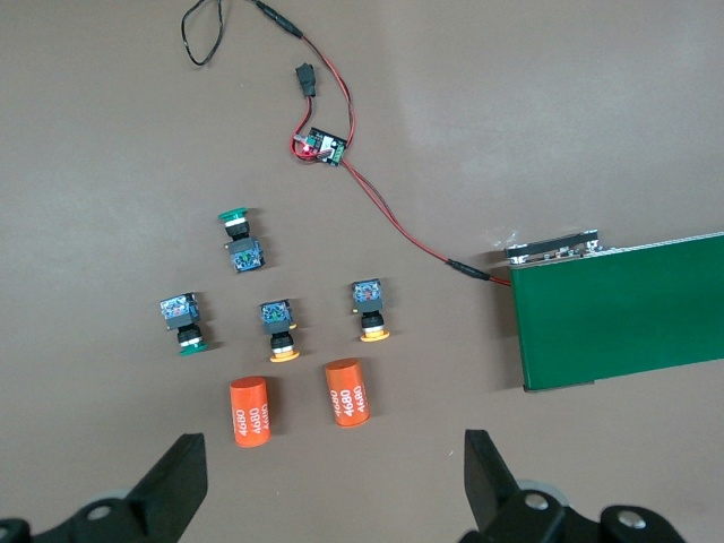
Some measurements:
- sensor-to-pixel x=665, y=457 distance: 23.9 inches
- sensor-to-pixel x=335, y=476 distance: 24.3 inches
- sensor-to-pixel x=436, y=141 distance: 22.1 inches
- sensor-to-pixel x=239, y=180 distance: 22.4 inches
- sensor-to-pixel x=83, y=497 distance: 24.5 inches
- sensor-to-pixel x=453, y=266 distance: 22.8 inches
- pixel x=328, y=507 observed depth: 24.5 inches
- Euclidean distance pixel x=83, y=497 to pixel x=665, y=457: 32.5 inches
